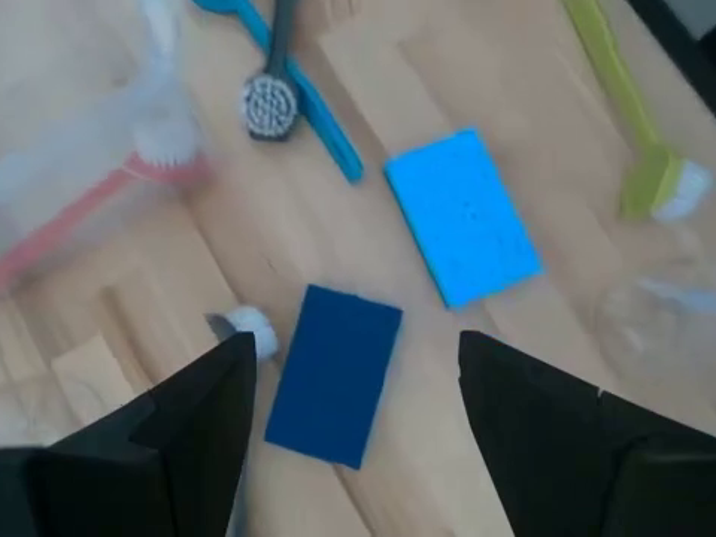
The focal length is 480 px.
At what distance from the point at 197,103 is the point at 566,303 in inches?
11.30

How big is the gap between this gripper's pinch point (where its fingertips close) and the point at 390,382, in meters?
0.22

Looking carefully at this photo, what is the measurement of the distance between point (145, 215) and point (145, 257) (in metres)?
0.03

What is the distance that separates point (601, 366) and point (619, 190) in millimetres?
117

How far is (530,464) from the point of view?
8.0 cm

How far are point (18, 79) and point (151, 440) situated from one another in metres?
0.39

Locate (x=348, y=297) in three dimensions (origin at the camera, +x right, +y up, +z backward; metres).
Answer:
(-0.007, -0.019, -0.311)

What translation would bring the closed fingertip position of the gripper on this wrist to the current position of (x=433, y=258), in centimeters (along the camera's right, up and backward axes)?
(4.6, 2.6, -20.2)

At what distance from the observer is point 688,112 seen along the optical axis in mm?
343

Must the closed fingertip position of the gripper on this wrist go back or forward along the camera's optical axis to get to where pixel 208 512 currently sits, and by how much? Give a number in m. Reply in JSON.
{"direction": "back", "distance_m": 0.038}

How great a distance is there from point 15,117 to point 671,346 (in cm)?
48.1

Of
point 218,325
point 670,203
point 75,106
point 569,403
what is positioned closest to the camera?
point 569,403

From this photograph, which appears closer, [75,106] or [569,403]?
[569,403]

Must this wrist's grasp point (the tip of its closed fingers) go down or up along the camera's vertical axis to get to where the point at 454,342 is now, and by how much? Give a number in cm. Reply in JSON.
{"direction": "down", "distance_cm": 2.8}

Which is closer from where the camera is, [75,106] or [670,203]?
[670,203]

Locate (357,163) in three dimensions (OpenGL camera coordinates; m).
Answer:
(-0.001, 0.070, -0.322)

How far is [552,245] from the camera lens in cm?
33.0

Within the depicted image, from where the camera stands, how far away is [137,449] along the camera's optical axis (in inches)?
2.20

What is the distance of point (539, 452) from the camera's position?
77 millimetres

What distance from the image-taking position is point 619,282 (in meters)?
0.33

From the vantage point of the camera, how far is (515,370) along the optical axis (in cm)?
8.5

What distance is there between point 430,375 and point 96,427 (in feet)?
0.90

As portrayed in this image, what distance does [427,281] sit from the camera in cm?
32.6

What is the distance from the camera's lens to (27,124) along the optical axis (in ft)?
1.09

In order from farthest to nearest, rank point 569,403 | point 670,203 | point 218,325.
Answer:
point 670,203 > point 218,325 > point 569,403

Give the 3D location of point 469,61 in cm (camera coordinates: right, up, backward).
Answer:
(7.6, 14.4, -34.4)

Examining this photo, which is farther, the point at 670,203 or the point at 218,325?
the point at 670,203
